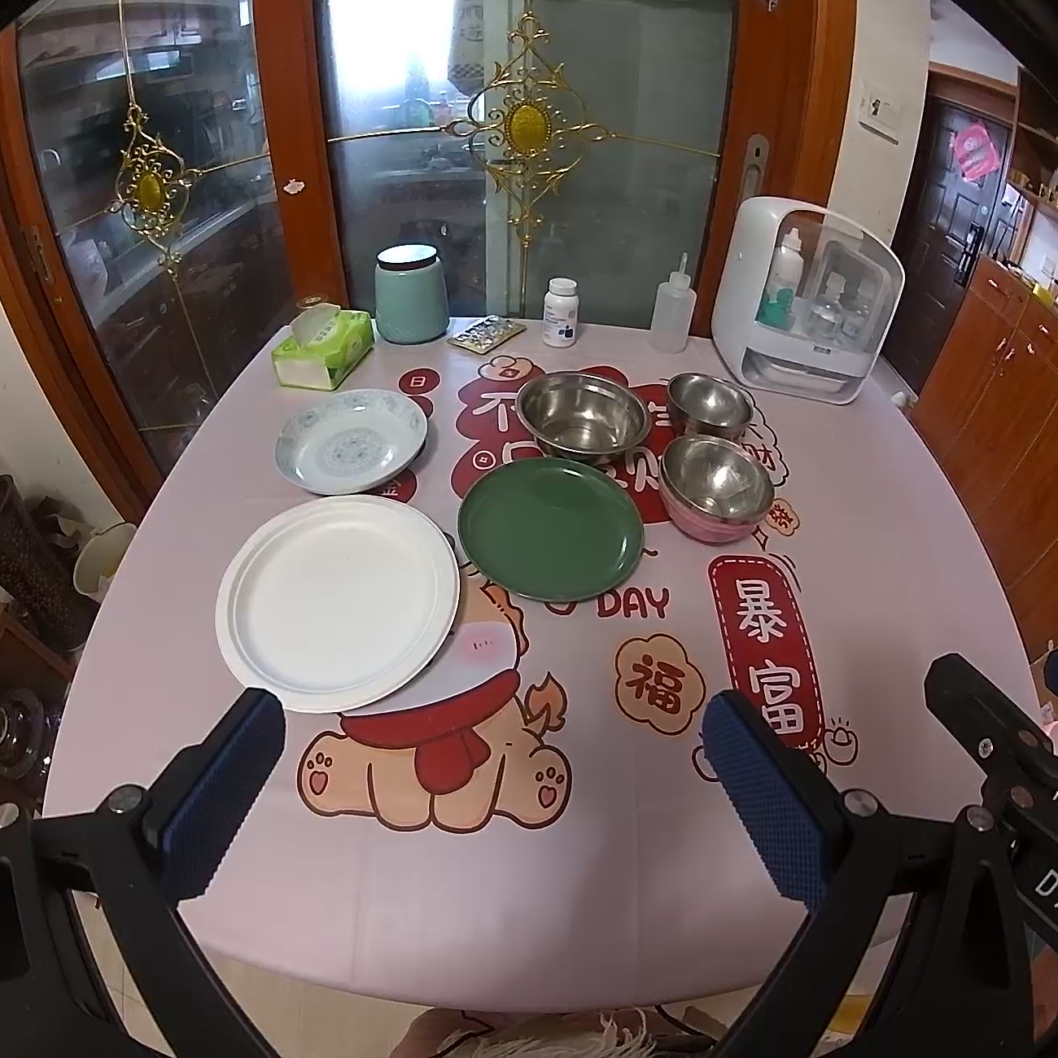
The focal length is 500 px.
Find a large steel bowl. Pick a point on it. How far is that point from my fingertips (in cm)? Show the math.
Where the fingertips would meet: pixel (487, 682), depth ~ 13.1 cm
Large steel bowl: pixel (582, 415), depth ~ 57.4 cm
Forward = object depth - fingertip depth = 57.4 - 13.1 = 44.3 cm
Right of the fingertips ~ 11.2 cm
Down from the fingertips ~ -19.7 cm
Total distance = sqrt(forward**2 + right**2 + down**2) = sqrt(44.3**2 + 11.2**2 + (-19.7)**2) = 49.8 cm
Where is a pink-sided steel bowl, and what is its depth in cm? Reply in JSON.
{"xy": [717, 485], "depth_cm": 47.4}
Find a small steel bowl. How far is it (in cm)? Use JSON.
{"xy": [713, 403], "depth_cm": 55.9}
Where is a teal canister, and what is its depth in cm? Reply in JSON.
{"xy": [413, 292], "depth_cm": 64.2}
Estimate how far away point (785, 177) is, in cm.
50.0
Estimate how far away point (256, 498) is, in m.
0.519
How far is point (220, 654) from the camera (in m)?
0.402
